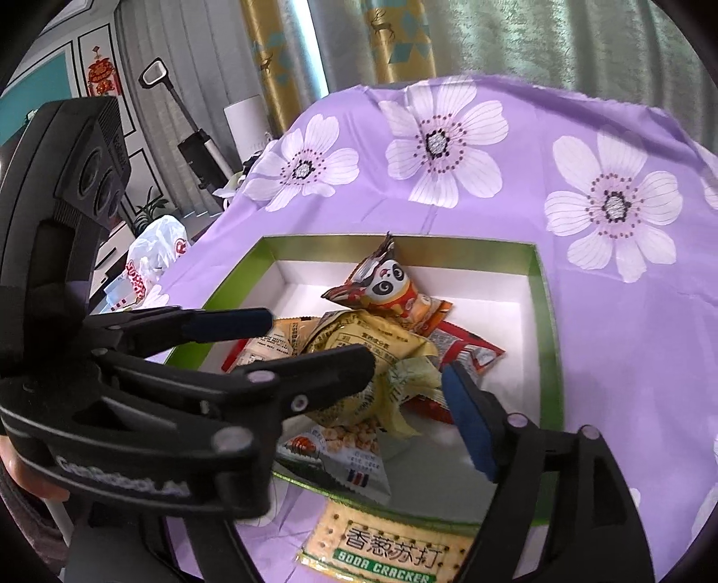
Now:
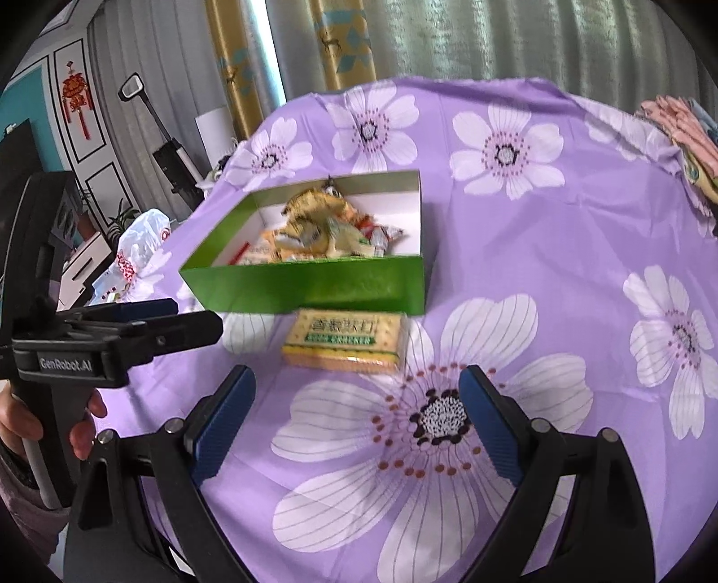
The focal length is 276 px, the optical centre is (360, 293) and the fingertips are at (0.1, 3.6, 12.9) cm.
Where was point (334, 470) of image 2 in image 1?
out of view
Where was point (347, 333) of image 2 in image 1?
[398, 562]
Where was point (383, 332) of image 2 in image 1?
[451, 566]
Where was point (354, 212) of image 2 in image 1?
[425, 306]
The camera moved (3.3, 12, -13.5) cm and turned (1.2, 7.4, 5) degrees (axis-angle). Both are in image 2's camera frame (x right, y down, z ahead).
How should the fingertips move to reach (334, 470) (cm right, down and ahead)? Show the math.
Same point in image 1: out of view, so can't triangulate
Estimated depth ≈ 16.1 cm
Right of the camera ≈ -1.8 cm
Down from the camera ≈ 12.2 cm
From the fingertips = (right, down, depth) − fingertips = (-1.8, 12.2, 16.1) − (0.1, 3.6, 12.9) = (-1.9, 8.6, 3.2) cm
Is that point where the fingertips would close? no
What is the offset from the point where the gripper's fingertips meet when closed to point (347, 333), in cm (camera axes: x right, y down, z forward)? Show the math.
Same point in image 1: (398, 562)
Lens distortion: too large to triangulate
Estimated depth ≈ 23.3 cm
Right of the camera = (x − centre x) × depth / focal length = (347 − 360) × 23.3 / 276 = -1.1 cm
Down from the camera = (y − centre y) × depth / focal length = (333 − 293) × 23.3 / 276 = 3.4 cm
From the fingertips = (right, down, depth) − fingertips = (-1.1, 3.4, 23.3) − (0.1, 3.6, 12.9) = (-1.2, -0.2, 10.4) cm
Is that point where the fingertips would close? no
